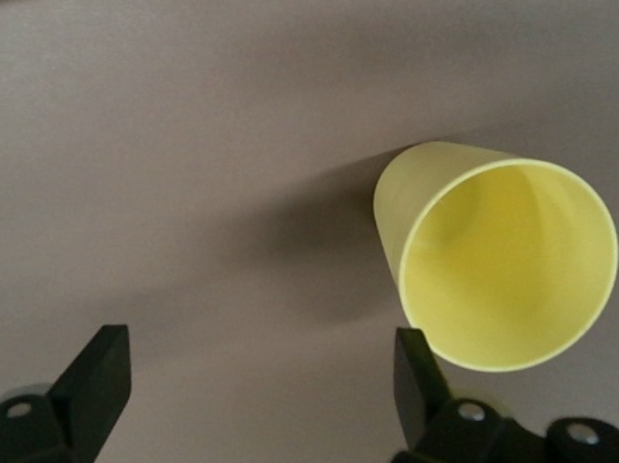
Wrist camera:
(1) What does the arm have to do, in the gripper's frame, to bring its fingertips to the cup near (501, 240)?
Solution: Approximately 3.9 in to the right, 0.8 in up and 2.9 in forward.
